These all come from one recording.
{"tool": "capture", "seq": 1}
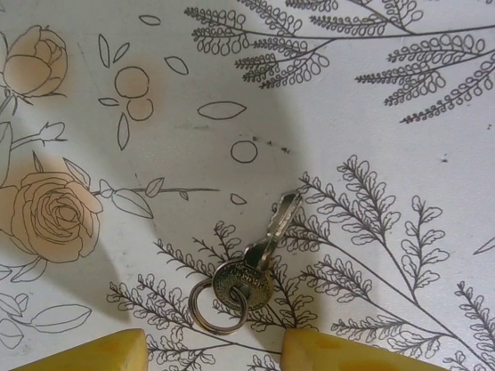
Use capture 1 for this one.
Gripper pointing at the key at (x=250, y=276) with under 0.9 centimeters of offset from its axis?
No

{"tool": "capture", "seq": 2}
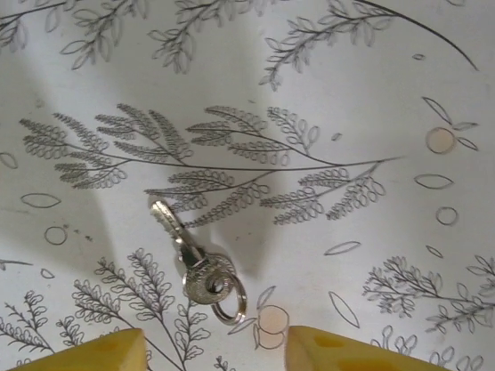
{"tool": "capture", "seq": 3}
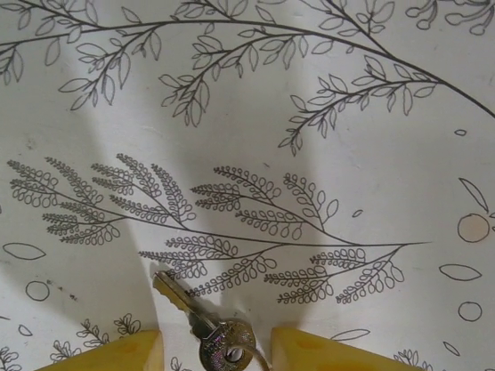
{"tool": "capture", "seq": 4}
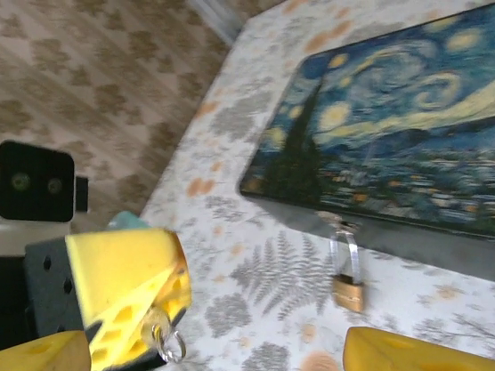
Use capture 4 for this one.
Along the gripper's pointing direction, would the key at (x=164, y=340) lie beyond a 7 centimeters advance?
No

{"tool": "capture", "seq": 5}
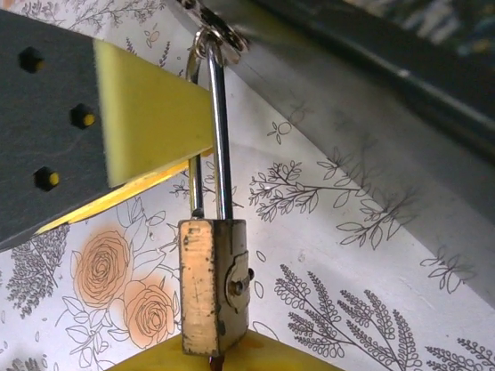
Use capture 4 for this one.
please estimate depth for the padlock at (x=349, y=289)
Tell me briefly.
28.9 centimeters from the camera.

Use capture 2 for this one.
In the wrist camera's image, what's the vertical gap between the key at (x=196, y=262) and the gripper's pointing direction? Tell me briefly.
1.5 centimeters up.

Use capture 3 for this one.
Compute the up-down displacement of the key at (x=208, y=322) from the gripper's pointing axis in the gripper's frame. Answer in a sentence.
Offset is 0.6 centimeters up.

